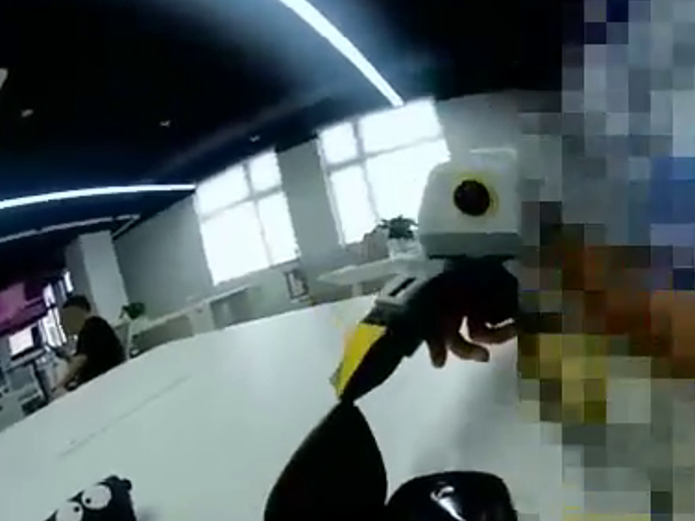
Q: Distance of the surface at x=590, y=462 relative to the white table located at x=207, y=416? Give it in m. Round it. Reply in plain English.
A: The distance is about 0.4 m.
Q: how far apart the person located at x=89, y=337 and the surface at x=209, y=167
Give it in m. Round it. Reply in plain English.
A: Straight line: 3.3 m.
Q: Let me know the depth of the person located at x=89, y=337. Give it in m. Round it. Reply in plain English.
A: The person located at x=89, y=337 sits about 2.2 m away.
